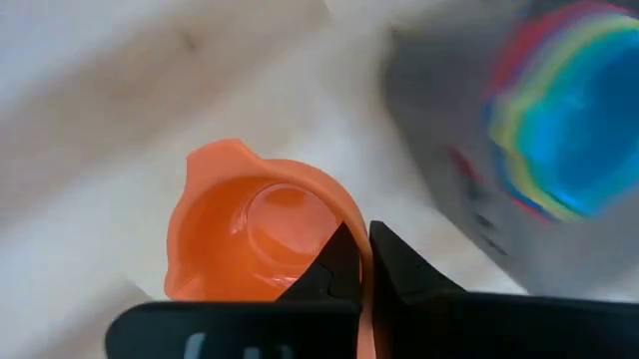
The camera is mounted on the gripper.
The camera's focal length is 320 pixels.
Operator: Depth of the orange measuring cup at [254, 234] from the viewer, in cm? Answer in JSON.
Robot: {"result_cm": 12.2}
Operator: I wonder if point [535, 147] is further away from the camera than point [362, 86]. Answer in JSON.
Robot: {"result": false}
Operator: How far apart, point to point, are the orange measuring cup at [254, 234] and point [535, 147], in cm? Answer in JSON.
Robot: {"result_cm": 11.0}
